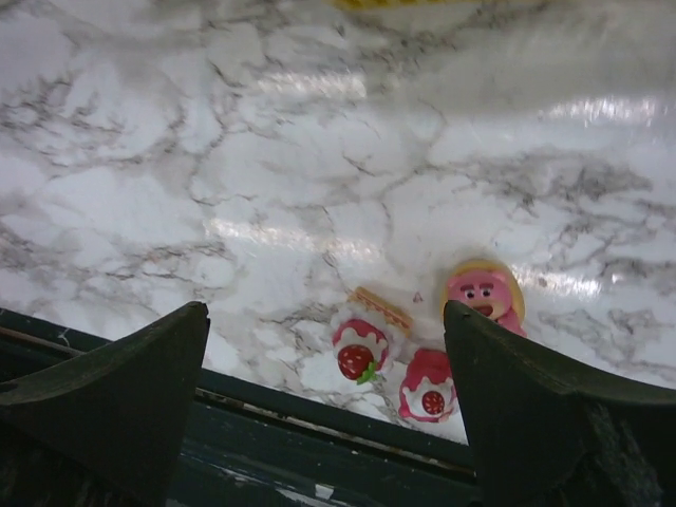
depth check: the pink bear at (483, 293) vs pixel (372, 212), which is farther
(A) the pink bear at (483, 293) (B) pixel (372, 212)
B

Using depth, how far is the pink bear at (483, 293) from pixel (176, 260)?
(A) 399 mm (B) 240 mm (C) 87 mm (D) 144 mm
B

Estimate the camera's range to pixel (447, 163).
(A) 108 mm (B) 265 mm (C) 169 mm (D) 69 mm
B

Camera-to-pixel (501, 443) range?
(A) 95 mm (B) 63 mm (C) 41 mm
A

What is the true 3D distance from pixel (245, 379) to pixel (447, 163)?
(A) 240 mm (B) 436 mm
A

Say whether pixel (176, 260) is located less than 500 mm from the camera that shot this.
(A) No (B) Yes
B

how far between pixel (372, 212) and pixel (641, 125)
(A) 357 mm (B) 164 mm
B

